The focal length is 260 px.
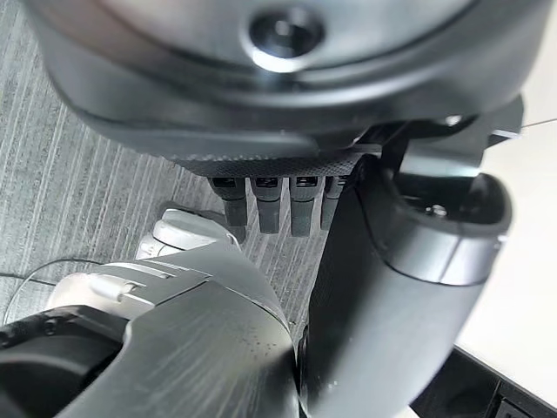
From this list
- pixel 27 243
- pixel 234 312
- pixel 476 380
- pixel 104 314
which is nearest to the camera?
pixel 104 314

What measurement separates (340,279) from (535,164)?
0.55 meters

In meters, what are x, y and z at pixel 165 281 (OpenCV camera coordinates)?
(-0.041, 0.021, 0.087)

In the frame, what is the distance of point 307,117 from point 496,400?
0.52 metres

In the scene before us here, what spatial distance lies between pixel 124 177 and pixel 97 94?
1.941 feet

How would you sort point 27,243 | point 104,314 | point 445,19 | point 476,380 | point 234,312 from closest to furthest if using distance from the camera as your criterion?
point 445,19, point 104,314, point 234,312, point 476,380, point 27,243

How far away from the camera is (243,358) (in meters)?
0.07

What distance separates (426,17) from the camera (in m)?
0.04

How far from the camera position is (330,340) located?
7.0 centimetres

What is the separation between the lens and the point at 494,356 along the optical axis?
1.333 ft

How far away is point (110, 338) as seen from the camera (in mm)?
61

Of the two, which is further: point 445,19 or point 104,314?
point 104,314

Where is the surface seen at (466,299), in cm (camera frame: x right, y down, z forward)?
(3.6, 1.7, 5.5)

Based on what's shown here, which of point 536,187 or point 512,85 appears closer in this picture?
point 512,85

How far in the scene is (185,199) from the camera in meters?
0.58

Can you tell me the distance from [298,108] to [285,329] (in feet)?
0.28

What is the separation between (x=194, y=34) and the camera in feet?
0.15

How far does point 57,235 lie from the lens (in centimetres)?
55.2

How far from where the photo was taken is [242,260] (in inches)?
6.67

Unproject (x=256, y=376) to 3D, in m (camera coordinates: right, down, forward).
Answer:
(-0.009, 0.043, 0.072)

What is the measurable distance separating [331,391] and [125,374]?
5.2cm

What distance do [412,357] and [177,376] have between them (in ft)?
0.18
